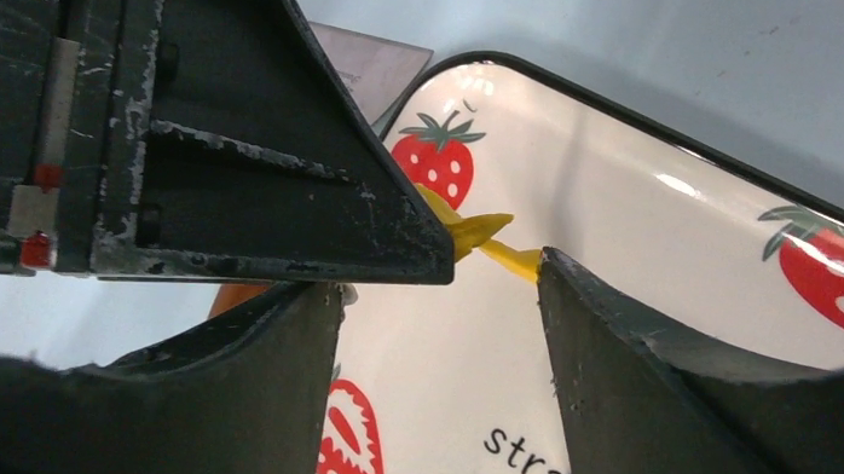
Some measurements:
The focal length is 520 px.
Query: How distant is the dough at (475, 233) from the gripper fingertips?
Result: 1.6 cm
